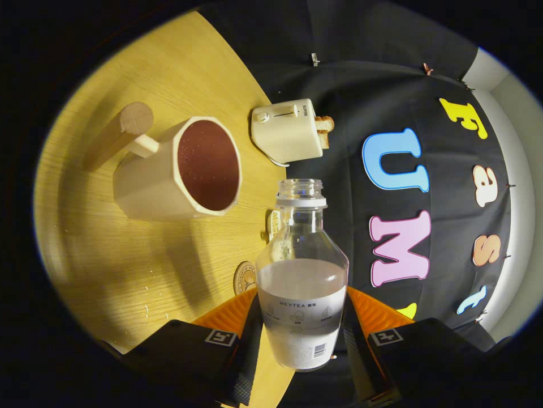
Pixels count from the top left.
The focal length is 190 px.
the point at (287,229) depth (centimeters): 10.9
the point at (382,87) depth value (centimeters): 67.6
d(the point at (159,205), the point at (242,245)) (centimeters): 24.1
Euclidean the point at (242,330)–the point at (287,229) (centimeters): 7.5
